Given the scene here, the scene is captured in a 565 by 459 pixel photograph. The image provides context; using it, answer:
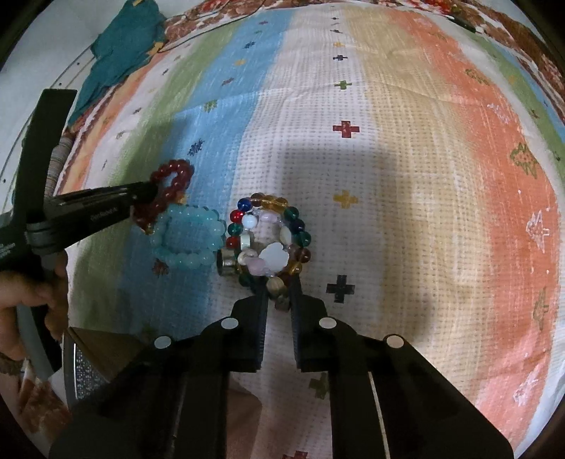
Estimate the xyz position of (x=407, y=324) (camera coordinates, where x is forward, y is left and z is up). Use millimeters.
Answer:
(100, -71, -53)

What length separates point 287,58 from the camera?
20.6 centimetres

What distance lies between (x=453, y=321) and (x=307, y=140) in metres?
0.162

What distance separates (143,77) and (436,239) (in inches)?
24.50

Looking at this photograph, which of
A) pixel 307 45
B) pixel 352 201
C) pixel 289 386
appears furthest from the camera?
pixel 307 45

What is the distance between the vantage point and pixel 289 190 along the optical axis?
145mm

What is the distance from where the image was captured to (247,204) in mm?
149

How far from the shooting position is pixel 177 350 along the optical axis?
6.3 cm

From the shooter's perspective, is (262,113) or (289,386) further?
(262,113)

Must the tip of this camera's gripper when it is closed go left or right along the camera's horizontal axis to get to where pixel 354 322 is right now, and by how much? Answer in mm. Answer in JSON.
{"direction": "right", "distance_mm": 39}

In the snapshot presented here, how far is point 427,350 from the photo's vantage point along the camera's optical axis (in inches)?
3.59

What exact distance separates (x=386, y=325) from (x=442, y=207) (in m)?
0.084

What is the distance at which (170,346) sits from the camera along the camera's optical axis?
0.202ft

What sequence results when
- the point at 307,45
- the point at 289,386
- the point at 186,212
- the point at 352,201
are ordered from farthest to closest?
the point at 307,45 → the point at 186,212 → the point at 352,201 → the point at 289,386

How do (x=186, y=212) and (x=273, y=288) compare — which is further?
(x=186, y=212)

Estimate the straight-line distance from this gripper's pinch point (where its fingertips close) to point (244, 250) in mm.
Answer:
36

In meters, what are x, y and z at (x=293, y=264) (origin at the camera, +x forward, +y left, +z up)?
(0.126, -0.007, -0.020)

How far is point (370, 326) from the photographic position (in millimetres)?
105

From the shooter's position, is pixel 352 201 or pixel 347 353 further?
pixel 352 201

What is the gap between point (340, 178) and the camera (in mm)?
138

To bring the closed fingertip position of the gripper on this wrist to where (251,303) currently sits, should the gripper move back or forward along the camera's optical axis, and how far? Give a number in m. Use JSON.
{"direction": "back", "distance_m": 0.035}

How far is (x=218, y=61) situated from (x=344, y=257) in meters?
0.341

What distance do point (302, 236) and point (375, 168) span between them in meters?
0.069

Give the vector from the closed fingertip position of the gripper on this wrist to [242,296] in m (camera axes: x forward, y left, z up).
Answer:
(0.004, 0.027, -0.005)

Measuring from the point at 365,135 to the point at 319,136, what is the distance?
3.5cm

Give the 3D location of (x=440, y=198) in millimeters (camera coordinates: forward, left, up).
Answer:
(116, -107, 22)

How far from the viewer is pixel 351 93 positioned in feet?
0.518
